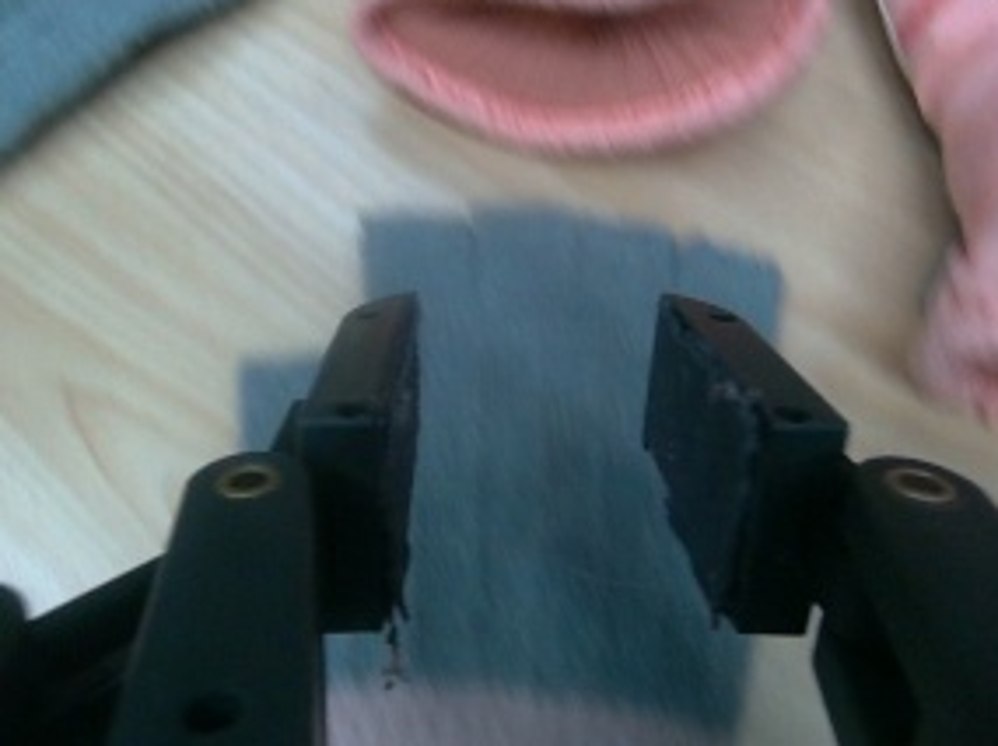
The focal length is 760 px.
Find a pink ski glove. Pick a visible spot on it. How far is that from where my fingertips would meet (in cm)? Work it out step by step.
Where the fingertips would meet: at (521, 369), depth ≈ 11.2 cm
Pink ski glove: at (593, 29), depth ≈ 17.4 cm
Ahead = object depth - fingertip depth = 17.4 - 11.2 = 6.2 cm
Right of the fingertips ≈ 2.1 cm
Down from the fingertips ≈ -7.4 cm
Total distance = √(ahead² + right² + down²) = √(6.2² + 2.1² + (-7.4)²) = 9.9 cm
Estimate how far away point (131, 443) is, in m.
0.160
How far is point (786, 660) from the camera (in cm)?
14.5
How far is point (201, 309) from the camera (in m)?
0.172
